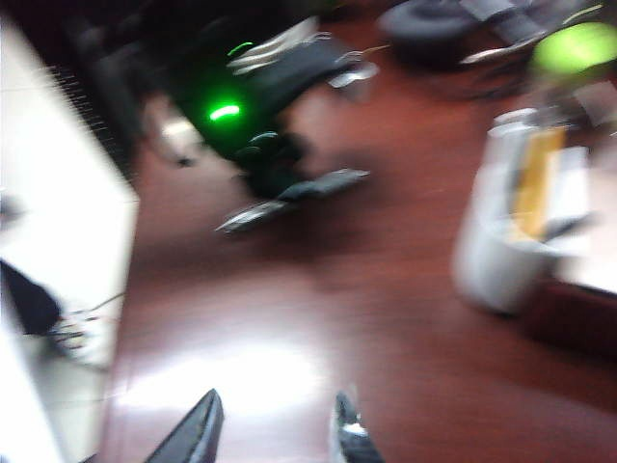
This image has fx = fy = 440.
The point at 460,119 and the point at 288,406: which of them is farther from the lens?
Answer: the point at 460,119
